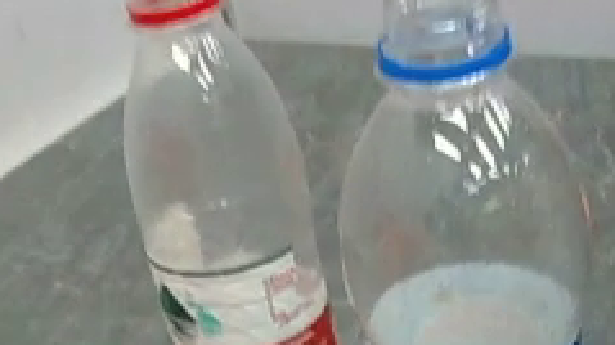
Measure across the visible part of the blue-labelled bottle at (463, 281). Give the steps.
Real span ≈ 5.9 cm
Endpoints: (348, 281), (582, 281)
Span in the image = 582 - 348 = 234 px
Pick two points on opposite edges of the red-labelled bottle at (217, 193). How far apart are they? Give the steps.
Real span ≈ 6.1 cm
Endpoints: (134, 209), (303, 177)
Span in the image = √((303 - 134)² + (209 - 177)²) = 172 px
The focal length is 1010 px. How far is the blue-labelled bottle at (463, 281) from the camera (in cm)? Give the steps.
Distance from the camera = focal length × real span / span in the image = 1010 × 5.9 / 234 = 25.5 cm
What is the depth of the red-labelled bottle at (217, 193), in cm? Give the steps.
Distance from the camera = focal length × real span / span in the image = 1010 × 6.1 / 172 = 35.8 cm
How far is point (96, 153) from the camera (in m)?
0.78
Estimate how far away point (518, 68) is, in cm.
74.4
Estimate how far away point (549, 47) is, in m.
0.78
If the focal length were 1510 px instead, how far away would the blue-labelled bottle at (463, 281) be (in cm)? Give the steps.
Distance from the camera = focal length × real span / span in the image = 1510 × 5.9 / 234 = 38.1 cm
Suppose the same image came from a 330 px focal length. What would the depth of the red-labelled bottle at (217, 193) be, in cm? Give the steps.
Distance from the camera = focal length × real span / span in the image = 330 × 6.1 / 172 = 11.7 cm
